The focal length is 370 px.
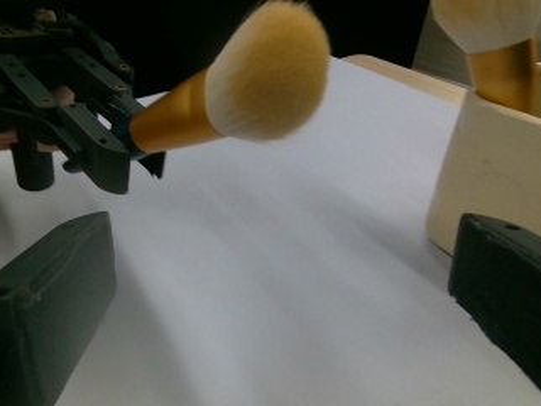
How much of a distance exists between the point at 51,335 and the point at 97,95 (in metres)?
0.16

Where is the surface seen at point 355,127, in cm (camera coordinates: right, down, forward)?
(9.0, -8.0, 39.9)

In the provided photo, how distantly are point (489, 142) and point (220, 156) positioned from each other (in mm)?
233

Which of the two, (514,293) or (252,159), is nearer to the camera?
(514,293)

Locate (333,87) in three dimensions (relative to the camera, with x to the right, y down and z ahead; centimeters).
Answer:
(8.2, -15.2, 48.5)

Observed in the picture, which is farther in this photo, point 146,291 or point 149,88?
point 149,88

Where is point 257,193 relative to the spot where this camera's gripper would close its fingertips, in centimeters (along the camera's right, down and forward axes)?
(-1.3, -1.4, 20.2)

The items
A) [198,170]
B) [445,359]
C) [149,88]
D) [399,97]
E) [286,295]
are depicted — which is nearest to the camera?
[445,359]

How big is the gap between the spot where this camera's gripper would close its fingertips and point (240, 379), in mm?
119

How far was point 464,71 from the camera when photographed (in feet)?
4.69

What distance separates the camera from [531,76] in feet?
0.61

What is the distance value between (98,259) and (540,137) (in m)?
0.20

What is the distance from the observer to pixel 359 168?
34.1 cm

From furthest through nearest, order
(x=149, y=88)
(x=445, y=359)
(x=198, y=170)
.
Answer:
(x=149, y=88), (x=198, y=170), (x=445, y=359)

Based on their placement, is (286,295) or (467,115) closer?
(467,115)

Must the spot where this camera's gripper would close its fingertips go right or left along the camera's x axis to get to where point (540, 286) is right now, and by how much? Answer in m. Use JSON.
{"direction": "right", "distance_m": 0.046}

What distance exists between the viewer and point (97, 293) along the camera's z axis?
76mm

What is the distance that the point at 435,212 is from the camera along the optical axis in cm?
24.9

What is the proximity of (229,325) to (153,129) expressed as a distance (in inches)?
5.31

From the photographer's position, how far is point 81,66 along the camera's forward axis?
0.18 meters

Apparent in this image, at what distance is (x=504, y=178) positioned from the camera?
0.20 metres

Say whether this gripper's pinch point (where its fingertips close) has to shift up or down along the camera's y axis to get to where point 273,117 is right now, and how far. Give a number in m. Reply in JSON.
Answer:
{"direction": "up", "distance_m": 0.027}

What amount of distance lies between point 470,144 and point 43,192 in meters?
0.34

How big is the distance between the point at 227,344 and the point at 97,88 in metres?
0.15

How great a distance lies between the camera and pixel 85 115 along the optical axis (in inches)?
5.82

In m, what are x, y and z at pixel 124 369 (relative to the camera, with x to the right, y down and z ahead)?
(-0.081, 0.092, 0.197)

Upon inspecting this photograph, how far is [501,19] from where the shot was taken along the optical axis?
0.559 feet
